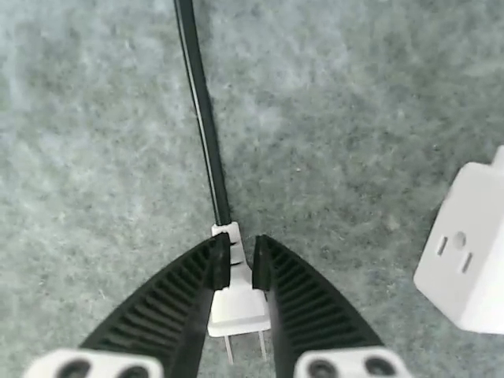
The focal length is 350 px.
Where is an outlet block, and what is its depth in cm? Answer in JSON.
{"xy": [464, 252], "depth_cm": 11.3}
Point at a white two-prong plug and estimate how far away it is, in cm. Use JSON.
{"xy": [235, 308], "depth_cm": 12.7}
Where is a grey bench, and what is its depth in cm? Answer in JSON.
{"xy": [354, 119], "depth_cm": 11.9}
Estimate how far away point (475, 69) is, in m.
0.116
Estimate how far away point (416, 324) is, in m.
0.142
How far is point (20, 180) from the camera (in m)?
0.120
